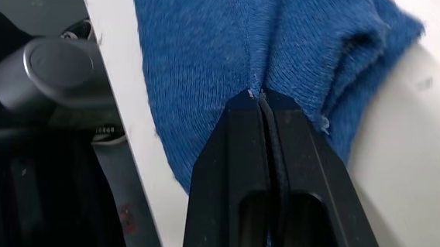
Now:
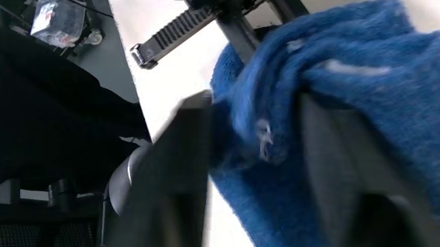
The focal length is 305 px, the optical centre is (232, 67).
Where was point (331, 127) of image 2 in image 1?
on the gripper
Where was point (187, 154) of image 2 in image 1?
on the gripper
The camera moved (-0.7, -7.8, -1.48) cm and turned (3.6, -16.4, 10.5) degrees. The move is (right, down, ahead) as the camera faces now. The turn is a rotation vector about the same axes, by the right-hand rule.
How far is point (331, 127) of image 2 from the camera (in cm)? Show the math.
Same point in image 1: it moves with the camera, so can't triangulate
Depth ≈ 7.0 cm
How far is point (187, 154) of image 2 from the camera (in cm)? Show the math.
Same point in image 1: it moves with the camera, so can't triangulate
Depth ≈ 6.9 cm
